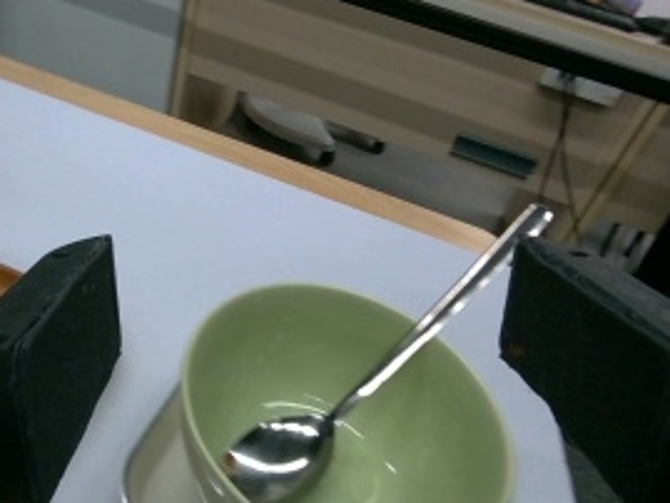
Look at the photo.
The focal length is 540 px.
Is point 653,168 nearer to the camera than point 1,70, or the other way round?
Answer:
point 1,70
Which is further into the scene, point 307,342 or the wooden desk @ 437,73?
Answer:
the wooden desk @ 437,73
How much distance separates the camera from point 28,120, in inches? Round it. Write numbers in words.
Answer:
sixteen inches
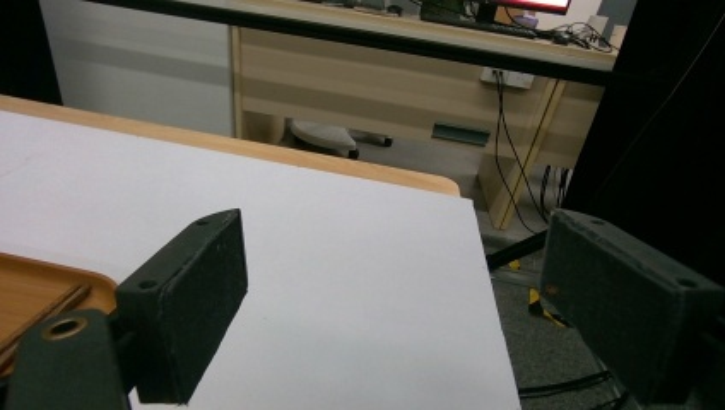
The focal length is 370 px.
Is point 436,263 nearer to the camera than the tray @ 41,289, or the other way round?
Answer:
the tray @ 41,289
Which is further into the scene, point 460,115 or point 445,204?
Answer:
point 460,115
How much distance separates the camera from point 643,260, in inches? Round it. Write numbers in words.
Answer:
three inches
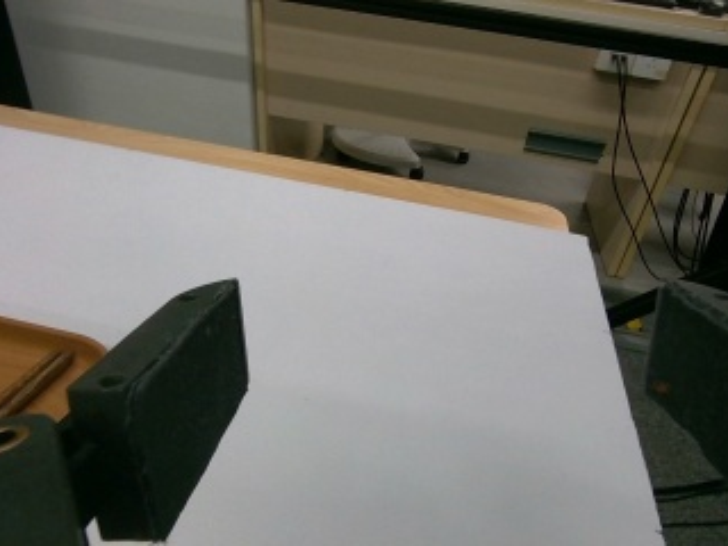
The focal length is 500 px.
Is the low wooden bench @ 515,69 nearer to the camera than point 674,28, or the other way round?
Answer:
point 674,28
Which is further into the scene, point 692,76 or point 547,519?
Answer:
point 692,76
How much distance separates the camera from point 442,201, in inches? Round it. Write numbers in words.
Answer:
eighteen inches
